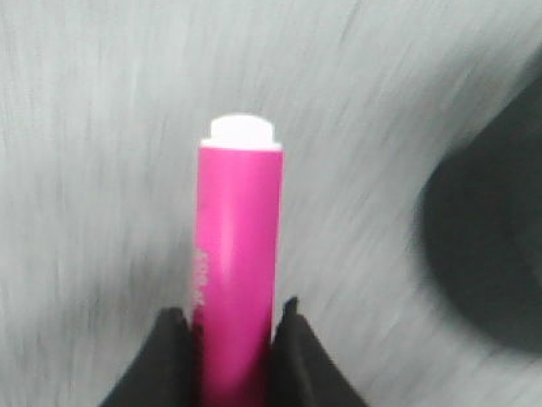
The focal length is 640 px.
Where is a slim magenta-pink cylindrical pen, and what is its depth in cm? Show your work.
Position in the image: (240, 157)
Edges: (192, 314), (271, 318)
Span in pixels = sqrt((271 - 192)^2 + (318 - 314)^2) = 79 px
Actual span ≈ 1.4 cm
Depth = focal length * actual span / span in pixels = 640 * 1.4 / 79 = 11.3 cm
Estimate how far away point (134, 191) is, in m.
0.249
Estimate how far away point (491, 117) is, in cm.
25.9
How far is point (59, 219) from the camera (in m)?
0.246
